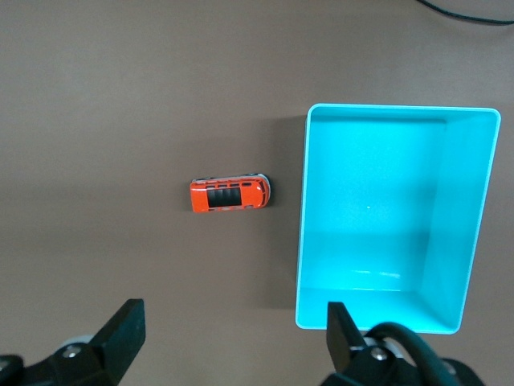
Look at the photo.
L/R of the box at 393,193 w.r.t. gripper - right
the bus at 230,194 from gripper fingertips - 31 cm
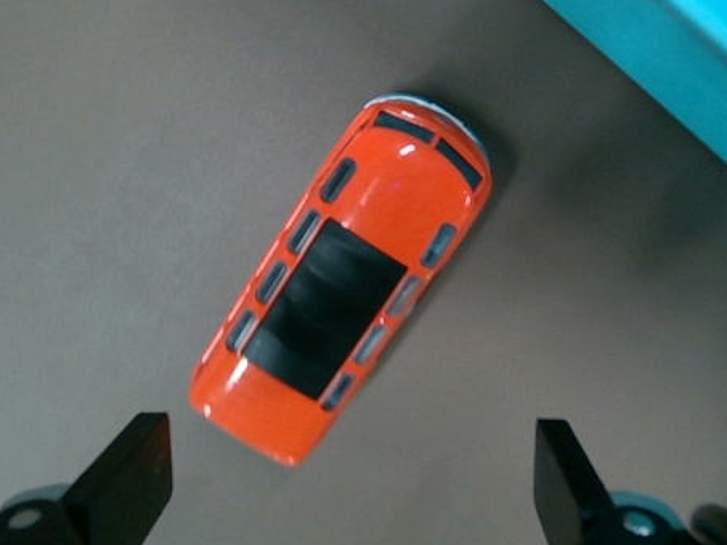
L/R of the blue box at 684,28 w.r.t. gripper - right
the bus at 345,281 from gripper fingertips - 4 cm
